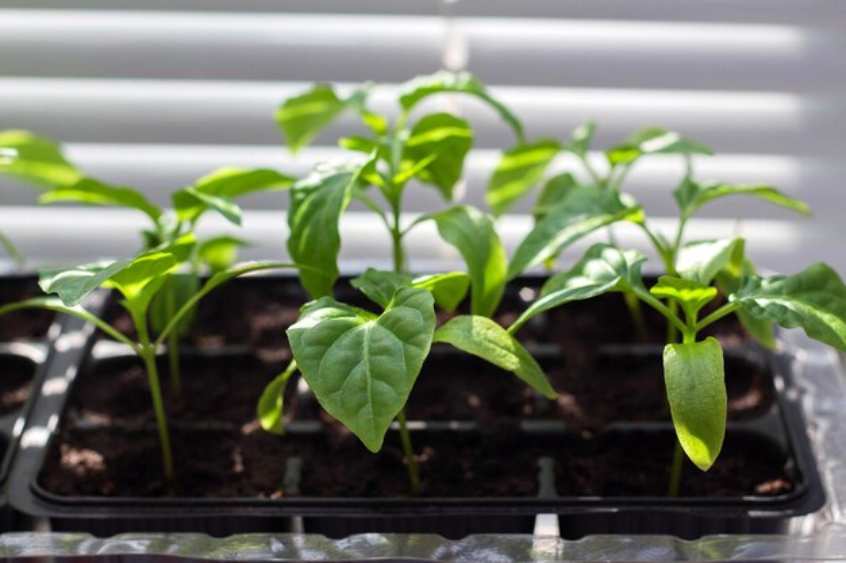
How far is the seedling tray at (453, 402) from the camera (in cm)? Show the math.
Opposite edges: (25, 422), (810, 438)
True span ~ 17.5 cm
Span in pixels = sqrt((810 - 25)**2 + (438 - 422)**2) = 785 px
Focal length ~ 1870 px
Depth = focal length * true span / span in pixels = 1870 * 17.5 / 785 = 41.7 cm
